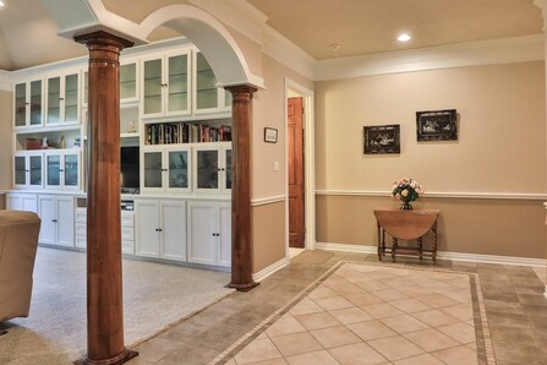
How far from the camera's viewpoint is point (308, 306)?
3.14 metres

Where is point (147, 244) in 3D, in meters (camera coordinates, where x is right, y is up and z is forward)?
(-1.49, -0.73, 4.61)

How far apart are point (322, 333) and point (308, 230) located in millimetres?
2710

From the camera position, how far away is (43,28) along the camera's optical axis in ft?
15.2

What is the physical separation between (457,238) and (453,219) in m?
0.23

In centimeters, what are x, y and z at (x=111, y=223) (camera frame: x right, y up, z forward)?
(-93, -23, 225)

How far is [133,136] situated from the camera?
476 cm

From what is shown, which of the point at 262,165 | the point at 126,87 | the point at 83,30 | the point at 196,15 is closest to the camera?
the point at 83,30

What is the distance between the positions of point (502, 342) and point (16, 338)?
3210mm

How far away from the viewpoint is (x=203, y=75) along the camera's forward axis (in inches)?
164

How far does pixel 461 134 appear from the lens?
14.6ft

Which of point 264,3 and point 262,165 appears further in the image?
point 262,165

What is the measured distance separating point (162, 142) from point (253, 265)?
1831 millimetres

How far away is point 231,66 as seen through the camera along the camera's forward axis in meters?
3.42

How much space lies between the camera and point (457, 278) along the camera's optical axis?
380cm

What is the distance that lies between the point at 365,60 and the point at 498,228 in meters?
2.65

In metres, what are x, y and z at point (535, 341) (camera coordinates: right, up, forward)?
(1.71, -1.03, 2.41)

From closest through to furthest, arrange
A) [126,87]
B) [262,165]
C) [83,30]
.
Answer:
1. [83,30]
2. [262,165]
3. [126,87]

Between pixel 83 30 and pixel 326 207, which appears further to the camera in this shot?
pixel 326 207

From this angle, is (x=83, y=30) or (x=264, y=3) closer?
(x=83, y=30)

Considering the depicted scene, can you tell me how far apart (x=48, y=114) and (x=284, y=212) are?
3687 millimetres

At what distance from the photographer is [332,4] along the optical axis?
3.26 metres

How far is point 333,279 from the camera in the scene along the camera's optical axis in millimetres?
3855
